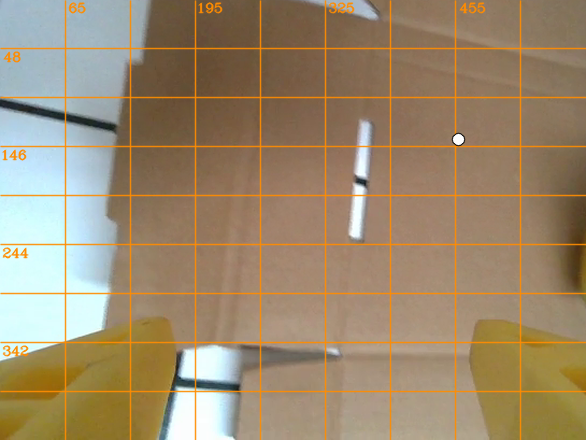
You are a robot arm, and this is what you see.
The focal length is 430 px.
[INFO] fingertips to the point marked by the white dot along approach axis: 13.8 centimeters
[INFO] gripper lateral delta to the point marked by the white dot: right 7.1 centimeters
